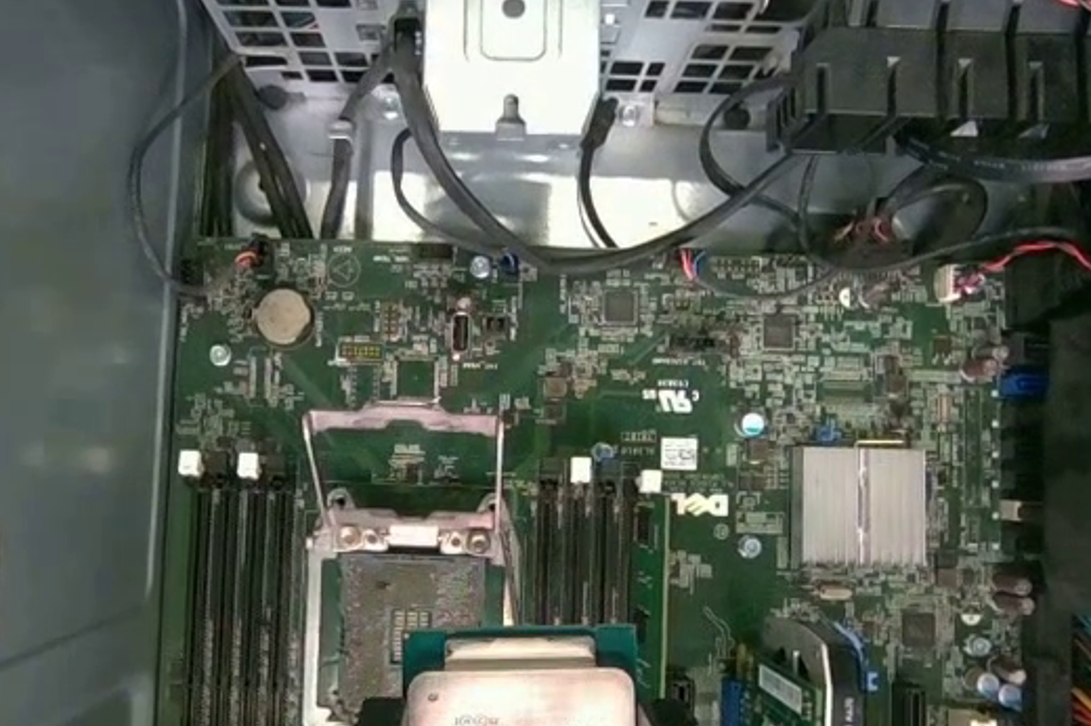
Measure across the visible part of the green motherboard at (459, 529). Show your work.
Physical span ≈ 30.0 cm
Endpoints: (168, 525), (999, 539)
Span in pixels = √((999 - 168)² + (539 - 525)²) = 831 px
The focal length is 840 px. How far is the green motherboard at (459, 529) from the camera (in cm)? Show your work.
Distance from the camera = focal length × physical span / span in pixels = 840 × 30.0 / 831 = 30.3 cm
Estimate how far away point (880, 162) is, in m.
0.29
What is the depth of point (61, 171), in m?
0.22
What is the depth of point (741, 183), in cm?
32.3
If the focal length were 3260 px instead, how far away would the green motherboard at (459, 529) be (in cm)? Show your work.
Distance from the camera = focal length × physical span / span in pixels = 3260 × 30.0 / 831 = 117.7 cm
